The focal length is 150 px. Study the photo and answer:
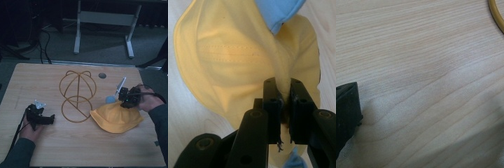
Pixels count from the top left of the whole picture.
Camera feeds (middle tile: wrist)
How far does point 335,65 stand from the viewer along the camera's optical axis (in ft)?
0.782

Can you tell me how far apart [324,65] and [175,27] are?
222mm

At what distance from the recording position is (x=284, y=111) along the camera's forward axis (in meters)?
0.093

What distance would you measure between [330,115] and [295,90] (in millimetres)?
26

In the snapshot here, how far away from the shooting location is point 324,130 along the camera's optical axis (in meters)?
0.058

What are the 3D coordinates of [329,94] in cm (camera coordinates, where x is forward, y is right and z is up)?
(24.7, 13.1, -1.7)

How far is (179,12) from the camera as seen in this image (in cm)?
20.5

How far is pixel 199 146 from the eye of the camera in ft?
0.195

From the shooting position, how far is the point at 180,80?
219mm

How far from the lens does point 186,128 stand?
23.1 cm

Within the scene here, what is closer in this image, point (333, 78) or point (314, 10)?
point (314, 10)

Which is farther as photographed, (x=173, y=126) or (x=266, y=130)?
(x=173, y=126)

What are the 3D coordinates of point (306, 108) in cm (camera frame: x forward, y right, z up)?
(7.5, 2.8, -1.3)

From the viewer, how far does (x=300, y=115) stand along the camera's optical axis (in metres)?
0.077

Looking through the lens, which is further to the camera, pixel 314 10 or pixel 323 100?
pixel 323 100

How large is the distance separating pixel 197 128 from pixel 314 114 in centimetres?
20.3

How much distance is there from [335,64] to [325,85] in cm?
3.8

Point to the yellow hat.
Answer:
(223,52)
